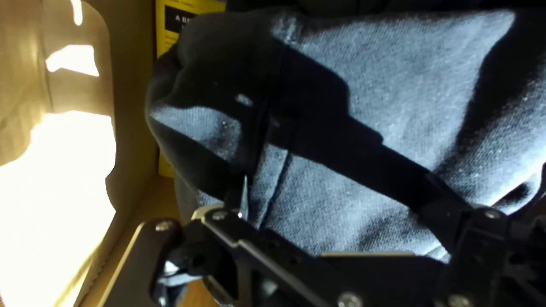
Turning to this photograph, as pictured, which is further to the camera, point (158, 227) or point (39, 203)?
point (39, 203)

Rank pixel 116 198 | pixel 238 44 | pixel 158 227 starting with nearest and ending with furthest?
pixel 158 227 < pixel 238 44 < pixel 116 198

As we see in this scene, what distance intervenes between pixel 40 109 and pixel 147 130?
0.507ft

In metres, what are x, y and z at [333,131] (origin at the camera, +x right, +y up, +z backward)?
(0.028, 0.011, -0.149)

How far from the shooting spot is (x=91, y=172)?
0.21 m

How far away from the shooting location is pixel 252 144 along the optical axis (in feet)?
0.49

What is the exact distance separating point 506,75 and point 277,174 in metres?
0.11

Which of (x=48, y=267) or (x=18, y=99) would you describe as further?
(x=48, y=267)

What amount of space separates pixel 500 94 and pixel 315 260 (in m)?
0.12

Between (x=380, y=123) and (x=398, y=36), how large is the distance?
0.128 ft

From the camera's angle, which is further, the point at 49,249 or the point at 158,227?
the point at 49,249

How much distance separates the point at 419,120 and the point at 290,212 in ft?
0.25

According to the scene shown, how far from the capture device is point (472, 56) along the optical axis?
0.14 metres

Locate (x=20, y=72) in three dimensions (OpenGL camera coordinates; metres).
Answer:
(-0.106, 0.034, -0.130)

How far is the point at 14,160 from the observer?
0.14 metres

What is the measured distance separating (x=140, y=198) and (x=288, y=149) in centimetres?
22.8

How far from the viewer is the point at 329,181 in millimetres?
154

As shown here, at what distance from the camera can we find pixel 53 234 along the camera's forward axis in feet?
0.59

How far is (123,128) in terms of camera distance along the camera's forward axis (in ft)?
0.81

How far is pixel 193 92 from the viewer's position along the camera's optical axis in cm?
14.6

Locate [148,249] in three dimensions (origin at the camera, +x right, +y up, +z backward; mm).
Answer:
(-38, -29, -95)

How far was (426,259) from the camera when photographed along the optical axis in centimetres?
9.5

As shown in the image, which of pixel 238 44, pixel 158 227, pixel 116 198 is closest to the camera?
pixel 158 227
